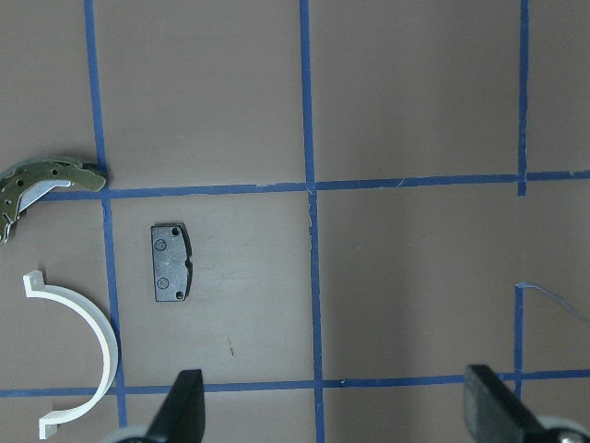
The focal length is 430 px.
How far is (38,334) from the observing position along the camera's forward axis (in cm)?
51.4

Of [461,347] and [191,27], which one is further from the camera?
[461,347]

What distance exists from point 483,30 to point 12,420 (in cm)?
72.5

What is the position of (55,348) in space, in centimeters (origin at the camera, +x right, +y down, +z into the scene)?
(-29.2, 15.1, 51.6)

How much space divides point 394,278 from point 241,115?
25.8cm

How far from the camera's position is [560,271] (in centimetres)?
50.2

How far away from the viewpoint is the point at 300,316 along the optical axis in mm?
510

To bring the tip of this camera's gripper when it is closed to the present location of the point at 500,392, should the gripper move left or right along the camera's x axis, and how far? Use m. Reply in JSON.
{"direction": "right", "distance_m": 0.047}

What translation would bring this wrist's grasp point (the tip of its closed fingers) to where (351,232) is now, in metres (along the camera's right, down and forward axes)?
(0.051, -0.047, 0.339)

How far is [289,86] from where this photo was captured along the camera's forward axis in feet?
1.581

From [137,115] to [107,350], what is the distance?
27.2 centimetres

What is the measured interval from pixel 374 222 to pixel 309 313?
0.132m

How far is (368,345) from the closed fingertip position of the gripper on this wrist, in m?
0.371

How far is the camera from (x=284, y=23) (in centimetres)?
47.5

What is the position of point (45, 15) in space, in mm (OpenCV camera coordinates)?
(-281, -232, 475)

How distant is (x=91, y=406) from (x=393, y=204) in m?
0.425

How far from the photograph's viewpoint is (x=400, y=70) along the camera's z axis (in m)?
0.479

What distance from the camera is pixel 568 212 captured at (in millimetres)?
495

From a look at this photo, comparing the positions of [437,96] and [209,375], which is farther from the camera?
[209,375]

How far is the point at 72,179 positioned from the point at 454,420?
0.530m

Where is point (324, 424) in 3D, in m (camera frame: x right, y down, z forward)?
(0.033, 0.246, 0.524)

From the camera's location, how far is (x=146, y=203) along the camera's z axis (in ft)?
1.630

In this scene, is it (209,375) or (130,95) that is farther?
(209,375)

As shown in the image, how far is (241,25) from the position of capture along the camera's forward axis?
1.559ft

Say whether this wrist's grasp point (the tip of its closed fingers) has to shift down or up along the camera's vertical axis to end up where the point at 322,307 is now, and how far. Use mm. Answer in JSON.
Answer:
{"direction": "down", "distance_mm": 43}
